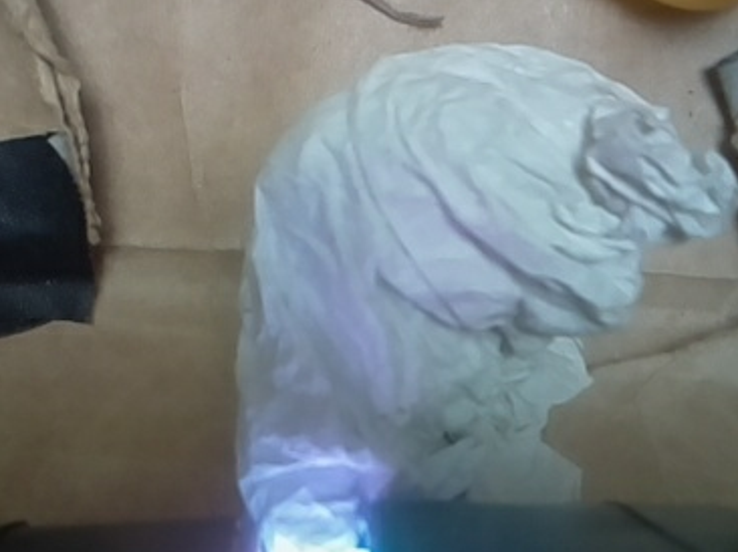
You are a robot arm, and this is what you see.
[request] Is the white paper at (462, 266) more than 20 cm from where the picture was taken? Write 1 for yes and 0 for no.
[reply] 0
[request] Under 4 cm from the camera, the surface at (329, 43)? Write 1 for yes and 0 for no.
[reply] 0
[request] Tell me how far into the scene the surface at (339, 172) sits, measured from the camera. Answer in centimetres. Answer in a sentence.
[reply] The depth of the surface at (339, 172) is 7.7 cm.
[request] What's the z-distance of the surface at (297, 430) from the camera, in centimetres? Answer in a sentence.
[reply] Looking through the camera, the surface at (297, 430) is about 7.6 cm away.
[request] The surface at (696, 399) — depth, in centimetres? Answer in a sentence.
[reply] Looking through the camera, the surface at (696, 399) is about 9.7 cm away.
